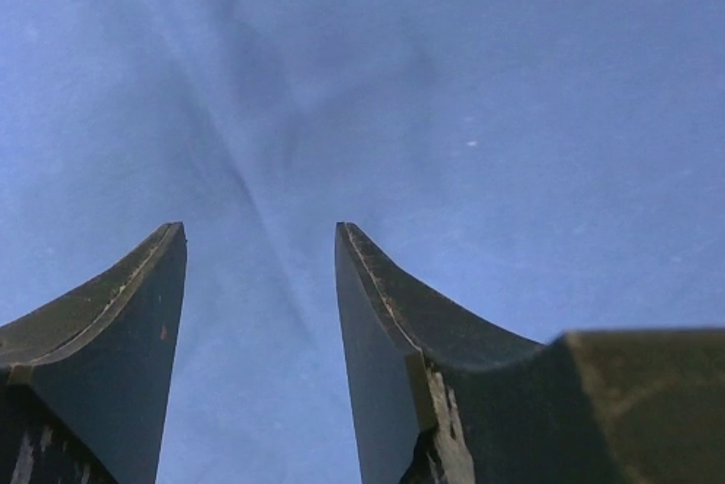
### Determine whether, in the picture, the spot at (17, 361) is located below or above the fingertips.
below

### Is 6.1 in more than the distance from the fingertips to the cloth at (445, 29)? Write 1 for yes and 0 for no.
1

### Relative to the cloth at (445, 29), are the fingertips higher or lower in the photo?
lower

